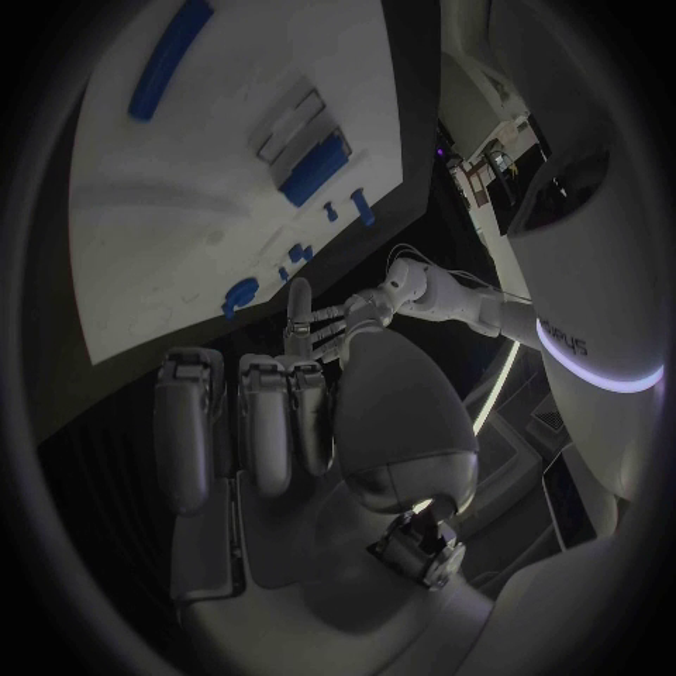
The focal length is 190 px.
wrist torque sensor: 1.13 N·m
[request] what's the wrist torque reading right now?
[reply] the wrist torque is 1.13 N·m.
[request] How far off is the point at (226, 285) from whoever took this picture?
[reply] 0.255 meters
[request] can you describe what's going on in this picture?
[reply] it's a dim, fisheye view past a grey robot hand, with another robot hand and arm close by. a pale tabletop with several small coloured parts on it is at the upper left, and a robot body with a glowing ring is on the right.
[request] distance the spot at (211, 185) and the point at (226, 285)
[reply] 0.164 meters
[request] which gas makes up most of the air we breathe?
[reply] nitrogen
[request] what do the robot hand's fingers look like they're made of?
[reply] they look like metal or hard plastic.
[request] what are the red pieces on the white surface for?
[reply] they're actually blue, not red
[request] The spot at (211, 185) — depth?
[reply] 0.109 meters
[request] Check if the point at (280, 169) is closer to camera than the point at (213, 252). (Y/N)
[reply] Y
